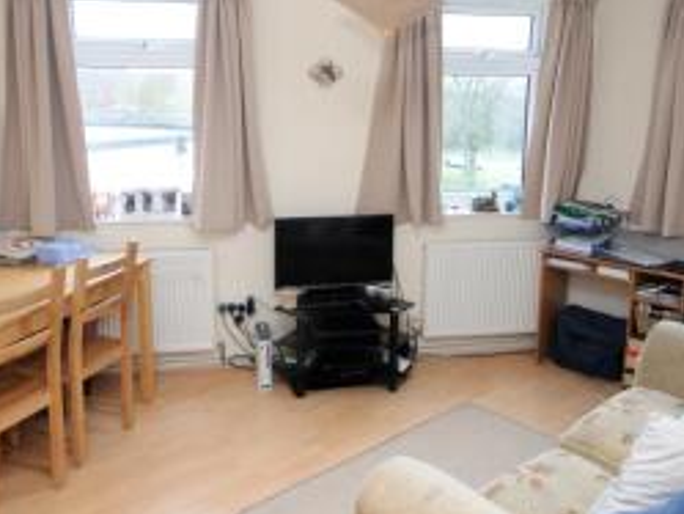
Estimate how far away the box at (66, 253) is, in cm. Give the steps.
Edge pixels: (34, 254), (91, 247)
True span ≈ 30.5 cm
Span in the image = √((91 - 34)² + (254 - 247)²) = 57 px
Focal length ≈ 540 px
Distance from the camera = focal length · true span / span in the image = 540 · 30.5 / 57 = 288.9 cm
